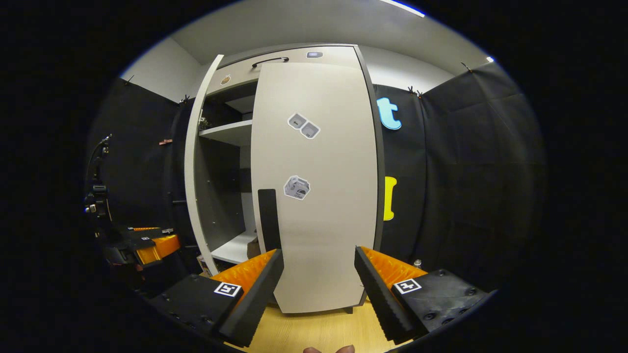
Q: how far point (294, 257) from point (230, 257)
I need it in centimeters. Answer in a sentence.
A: Point (294, 257) and point (230, 257) are 26 cm apart.
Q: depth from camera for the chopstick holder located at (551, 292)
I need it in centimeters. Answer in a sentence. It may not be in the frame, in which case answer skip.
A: skip
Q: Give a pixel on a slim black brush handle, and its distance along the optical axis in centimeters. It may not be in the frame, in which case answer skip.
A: skip
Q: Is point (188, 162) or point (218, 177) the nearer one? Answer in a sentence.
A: Of point (188, 162) and point (218, 177), the shallower in depth is point (188, 162).
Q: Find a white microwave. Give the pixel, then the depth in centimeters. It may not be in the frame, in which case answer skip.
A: skip
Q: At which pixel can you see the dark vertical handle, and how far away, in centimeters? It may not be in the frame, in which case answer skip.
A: (269, 217), 28 cm
